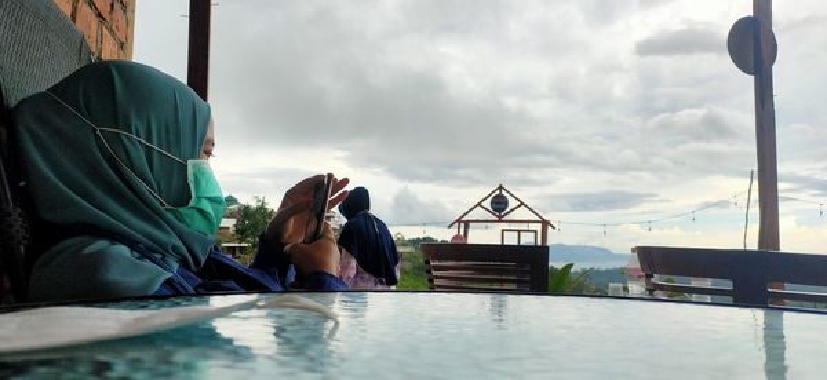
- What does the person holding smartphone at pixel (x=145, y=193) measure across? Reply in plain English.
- Something like 0.37m.
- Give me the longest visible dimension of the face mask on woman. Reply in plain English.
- Around 0.37m long.
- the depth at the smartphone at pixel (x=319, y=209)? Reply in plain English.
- I'd say 1.65m.
